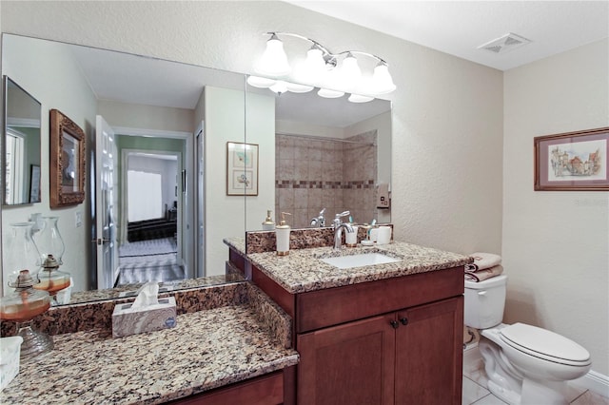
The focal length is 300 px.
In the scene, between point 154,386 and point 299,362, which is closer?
point 154,386

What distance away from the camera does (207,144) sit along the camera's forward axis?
1.43m

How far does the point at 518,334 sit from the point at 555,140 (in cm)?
144

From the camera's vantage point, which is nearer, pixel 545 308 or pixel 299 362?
pixel 299 362

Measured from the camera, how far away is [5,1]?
110 cm

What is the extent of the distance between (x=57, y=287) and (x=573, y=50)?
3329mm

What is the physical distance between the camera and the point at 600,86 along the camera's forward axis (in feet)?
6.47

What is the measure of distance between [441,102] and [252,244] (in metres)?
1.73

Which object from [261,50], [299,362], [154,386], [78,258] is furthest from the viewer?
[261,50]

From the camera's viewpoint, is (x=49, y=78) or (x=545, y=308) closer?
(x=49, y=78)

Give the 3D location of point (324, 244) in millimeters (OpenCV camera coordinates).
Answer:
(113, 246, 1715)

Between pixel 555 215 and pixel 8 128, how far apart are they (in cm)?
319

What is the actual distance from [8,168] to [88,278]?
1.64 feet

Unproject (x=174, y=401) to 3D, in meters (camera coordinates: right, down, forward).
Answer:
(-0.36, 0.56, 0.83)

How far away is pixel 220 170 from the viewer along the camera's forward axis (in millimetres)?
1458

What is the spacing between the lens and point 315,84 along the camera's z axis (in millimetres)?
1698

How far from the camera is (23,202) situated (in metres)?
1.10

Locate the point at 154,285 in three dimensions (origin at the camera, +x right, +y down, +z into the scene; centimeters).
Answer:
(-65, 36, 128)

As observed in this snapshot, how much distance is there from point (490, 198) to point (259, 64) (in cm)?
211

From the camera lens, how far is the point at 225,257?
151cm

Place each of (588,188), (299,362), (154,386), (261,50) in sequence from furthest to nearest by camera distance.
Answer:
(588,188), (261,50), (299,362), (154,386)

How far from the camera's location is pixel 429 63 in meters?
2.11

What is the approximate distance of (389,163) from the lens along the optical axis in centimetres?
196
